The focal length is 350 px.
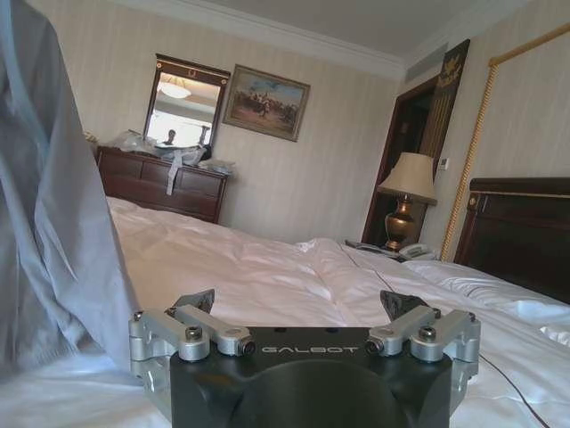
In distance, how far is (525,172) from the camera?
5.948 ft

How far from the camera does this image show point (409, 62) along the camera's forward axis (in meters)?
3.644

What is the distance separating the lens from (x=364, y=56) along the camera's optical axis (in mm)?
3751

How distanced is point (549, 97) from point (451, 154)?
2.628ft

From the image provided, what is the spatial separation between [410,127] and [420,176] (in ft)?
4.953

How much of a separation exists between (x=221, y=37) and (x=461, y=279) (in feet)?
10.745

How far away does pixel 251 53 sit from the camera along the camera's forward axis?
11.907 feet

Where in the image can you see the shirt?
(53, 205)

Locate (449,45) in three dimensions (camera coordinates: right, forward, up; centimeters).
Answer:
(142.0, 290.4, 143.9)

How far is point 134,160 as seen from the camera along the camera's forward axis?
3151 mm

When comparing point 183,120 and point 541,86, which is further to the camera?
point 183,120

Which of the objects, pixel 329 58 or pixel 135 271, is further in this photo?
pixel 329 58

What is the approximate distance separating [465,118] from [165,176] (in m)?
2.504

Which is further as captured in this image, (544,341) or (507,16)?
(507,16)

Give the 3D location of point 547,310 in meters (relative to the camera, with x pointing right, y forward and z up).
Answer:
(0.956, 1.236, -0.339)

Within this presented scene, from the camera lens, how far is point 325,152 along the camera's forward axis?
3818 millimetres

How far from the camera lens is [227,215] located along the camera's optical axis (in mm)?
3780

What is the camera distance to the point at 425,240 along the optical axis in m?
2.633
